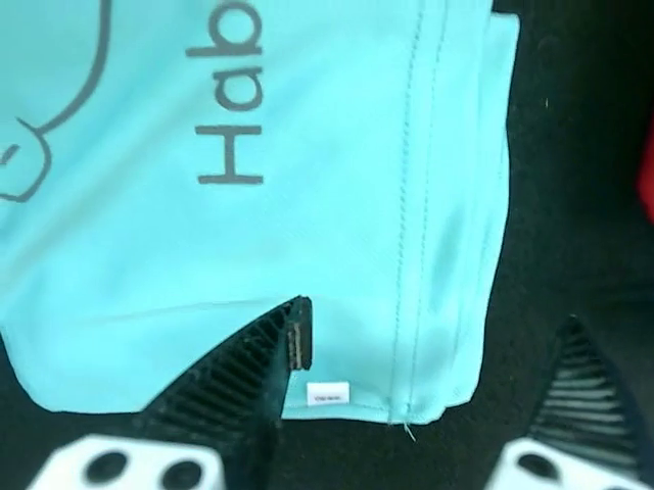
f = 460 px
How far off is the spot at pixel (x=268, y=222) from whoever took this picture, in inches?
approximately 6.0 in
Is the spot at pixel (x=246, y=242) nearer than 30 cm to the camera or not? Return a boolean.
true
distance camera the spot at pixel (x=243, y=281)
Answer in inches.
approximately 6.2 in
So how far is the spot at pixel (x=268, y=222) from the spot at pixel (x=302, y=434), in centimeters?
approximately 10.5 cm
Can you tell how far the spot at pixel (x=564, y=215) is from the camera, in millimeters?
approximately 159 mm
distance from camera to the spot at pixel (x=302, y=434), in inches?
approximately 8.0 in
